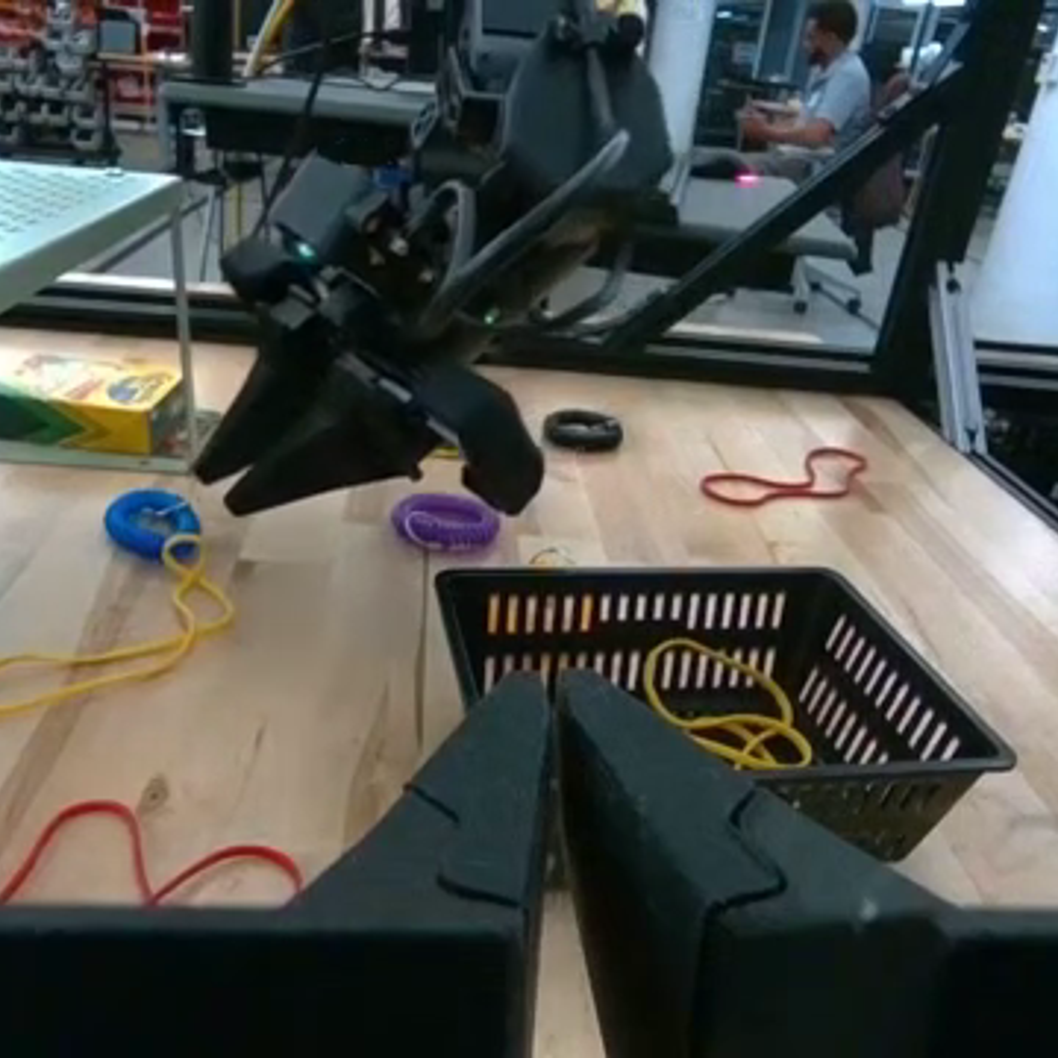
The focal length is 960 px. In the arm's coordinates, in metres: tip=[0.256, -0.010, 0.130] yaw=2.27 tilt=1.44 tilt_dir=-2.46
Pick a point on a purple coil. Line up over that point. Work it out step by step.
Purple coil: at (448, 521)
Where the gripper would land: below the image
Offset right in the image ~ -0.008 m
Offset up in the image ~ 0.345 m
Image right, in the arm's axes = (cos(yaw), sin(yaw)) = (cos(2.27), sin(2.27)) = (-0.644, 0.765)
Image up, in the arm's axes = (-sin(yaw), cos(yaw)) = (-0.765, -0.644)
Move = offset right * image right + offset up * image up = -0.008 * (-0.644, 0.765) + 0.345 * (-0.765, -0.644) = (-0.259, -0.228) m
Target = tip + move = (0.256, -0.010) + (-0.259, -0.228) = (-0.003, -0.238) m
Distance to move = sqrt((-0.259)**2 + (-0.228)**2) = 0.345 m
Lined up before the move (within 0.02 m)? 0.345 >= 0.02, so no
